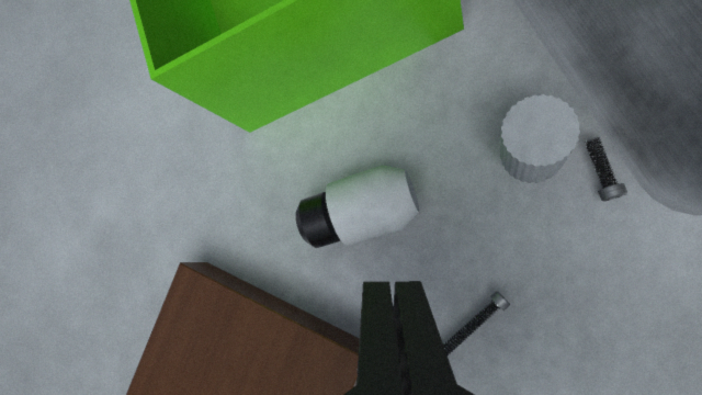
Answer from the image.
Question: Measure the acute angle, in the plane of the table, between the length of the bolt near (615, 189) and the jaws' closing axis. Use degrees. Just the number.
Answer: 75

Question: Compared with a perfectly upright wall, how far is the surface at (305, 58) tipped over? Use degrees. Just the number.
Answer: 0

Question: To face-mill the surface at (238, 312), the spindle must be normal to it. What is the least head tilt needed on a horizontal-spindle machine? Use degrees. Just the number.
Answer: 90

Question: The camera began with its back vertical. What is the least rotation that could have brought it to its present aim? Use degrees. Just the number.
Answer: 71

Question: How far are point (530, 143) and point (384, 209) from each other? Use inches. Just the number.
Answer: 2

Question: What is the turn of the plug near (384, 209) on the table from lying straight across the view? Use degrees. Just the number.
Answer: 15

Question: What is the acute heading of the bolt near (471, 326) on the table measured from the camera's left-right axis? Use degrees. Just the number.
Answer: 42

